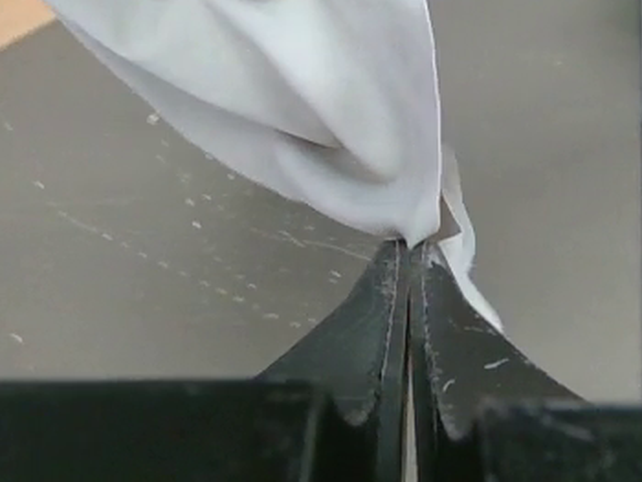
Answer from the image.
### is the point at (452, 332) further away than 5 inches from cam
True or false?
false

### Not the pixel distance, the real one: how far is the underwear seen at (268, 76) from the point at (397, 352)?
3.4 inches

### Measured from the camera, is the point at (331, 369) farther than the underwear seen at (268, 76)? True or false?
false

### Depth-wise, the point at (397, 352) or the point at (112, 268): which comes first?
the point at (397, 352)

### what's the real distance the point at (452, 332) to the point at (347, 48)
3.0 inches

